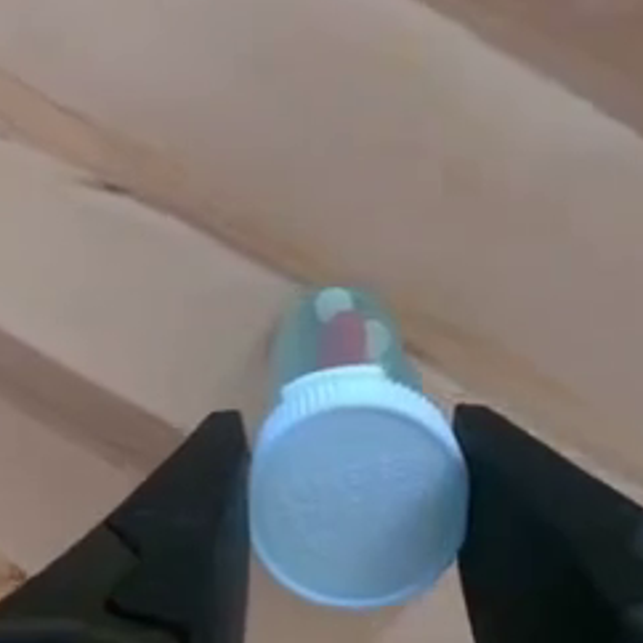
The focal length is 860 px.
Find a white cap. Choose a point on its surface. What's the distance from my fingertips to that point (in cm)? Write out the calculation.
Where the fingertips would meet: at (352, 444), depth ≈ 10.9 cm
White cap: at (362, 487), depth ≈ 9.3 cm
Forward = object depth - fingertip depth = 9.3 - 10.9 = -1.6 cm
Right of the fingertips ≈ 0.0 cm
Down from the fingertips ≈ 0.2 cm
Straight-line distance = √(forward² + right² + down²) = √((-1.6)² + 0.0² + 0.2²) = 1.6 cm
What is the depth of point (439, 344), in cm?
15.7
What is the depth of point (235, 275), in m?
0.156
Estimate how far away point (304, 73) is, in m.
0.145
